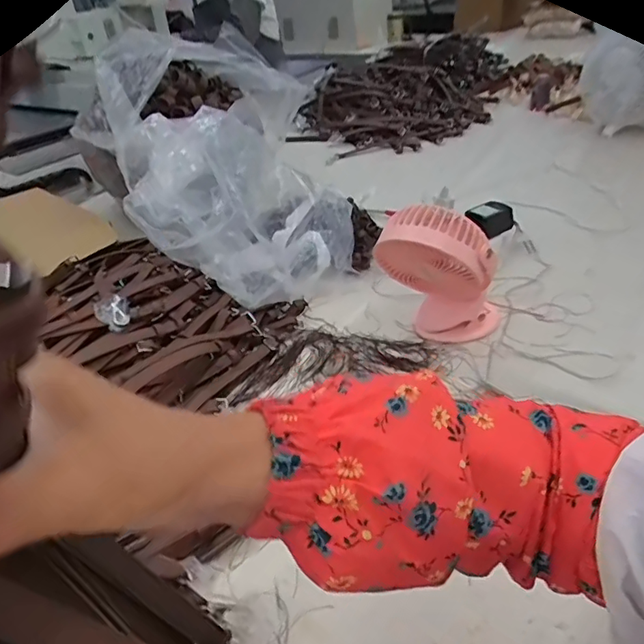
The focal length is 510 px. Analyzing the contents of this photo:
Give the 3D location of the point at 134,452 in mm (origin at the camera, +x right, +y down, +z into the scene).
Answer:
(-68, 47, 185)

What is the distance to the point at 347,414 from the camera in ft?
0.754

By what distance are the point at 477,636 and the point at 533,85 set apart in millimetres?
1130

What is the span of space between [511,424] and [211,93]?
821mm

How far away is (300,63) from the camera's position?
185.8 cm

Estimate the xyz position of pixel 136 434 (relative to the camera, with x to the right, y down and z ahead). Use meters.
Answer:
(-0.069, 0.041, 0.189)

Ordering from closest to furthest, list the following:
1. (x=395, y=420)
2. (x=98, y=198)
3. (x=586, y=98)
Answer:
(x=395, y=420) → (x=586, y=98) → (x=98, y=198)

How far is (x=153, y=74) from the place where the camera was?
2.726ft

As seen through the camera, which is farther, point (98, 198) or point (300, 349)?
point (98, 198)

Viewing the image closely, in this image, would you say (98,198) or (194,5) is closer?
(98,198)

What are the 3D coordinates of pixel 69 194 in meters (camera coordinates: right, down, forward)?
(-0.581, -0.293, 1.176)

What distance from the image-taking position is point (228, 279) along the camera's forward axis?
29.15 inches

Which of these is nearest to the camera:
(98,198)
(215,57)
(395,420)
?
(395,420)

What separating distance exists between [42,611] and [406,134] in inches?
47.69

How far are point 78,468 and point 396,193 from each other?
3.854 feet

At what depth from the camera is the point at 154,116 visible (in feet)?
2.694

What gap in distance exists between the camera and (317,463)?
22.0 centimetres

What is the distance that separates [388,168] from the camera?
1235mm

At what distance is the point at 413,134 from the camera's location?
4.012ft

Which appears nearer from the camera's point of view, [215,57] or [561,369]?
[561,369]

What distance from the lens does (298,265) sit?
751 millimetres

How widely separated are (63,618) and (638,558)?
0.786 ft

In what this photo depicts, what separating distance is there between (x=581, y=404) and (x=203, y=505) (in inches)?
19.96
